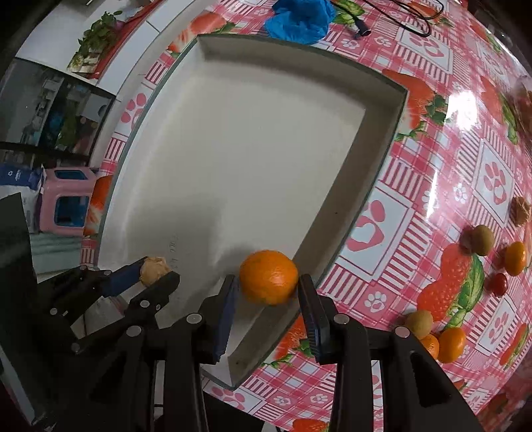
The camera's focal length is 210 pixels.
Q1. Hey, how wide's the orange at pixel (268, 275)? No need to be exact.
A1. Close to 0.03 m.

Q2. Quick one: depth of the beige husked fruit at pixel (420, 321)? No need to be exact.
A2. 0.12 m or so.

